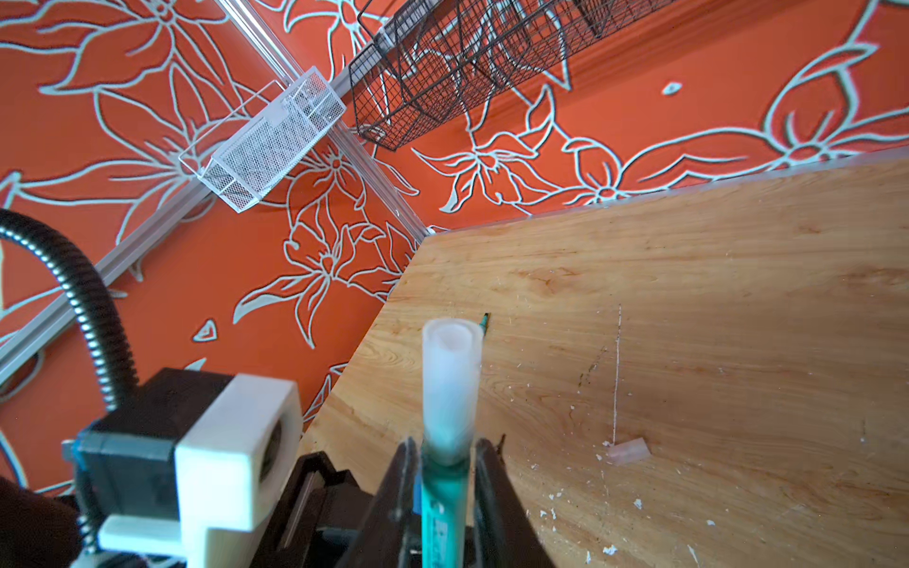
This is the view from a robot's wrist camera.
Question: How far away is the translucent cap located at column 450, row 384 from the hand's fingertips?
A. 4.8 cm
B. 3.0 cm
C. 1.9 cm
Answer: B

